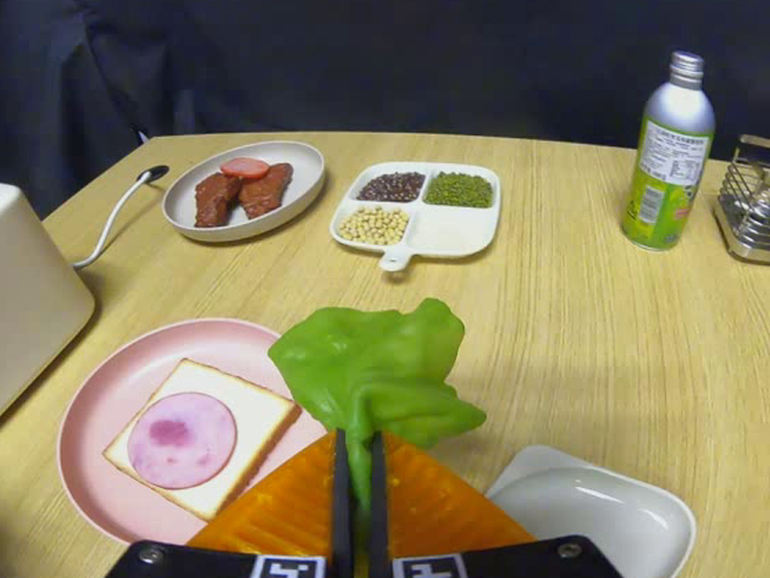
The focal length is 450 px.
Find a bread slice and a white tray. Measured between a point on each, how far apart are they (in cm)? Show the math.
Bread slice: at (260, 408), depth ~ 27.1 cm
White tray: at (451, 231), depth ~ 41.2 cm
Difference across the image ~ 20.1 cm
Depth difference = 41.2 - 27.1 = 14.1 cm
Total distance = sqrt(difference across the image**2 + depth difference**2) = sqrt(20.1**2 + 14.1**2) = 24.6 cm
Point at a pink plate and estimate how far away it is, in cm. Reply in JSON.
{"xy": [223, 342], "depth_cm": 33.2}
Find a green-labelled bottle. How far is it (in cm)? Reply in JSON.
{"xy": [678, 127], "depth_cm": 28.1}
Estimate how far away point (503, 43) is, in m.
0.562
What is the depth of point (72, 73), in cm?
86.6
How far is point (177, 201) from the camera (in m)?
0.545
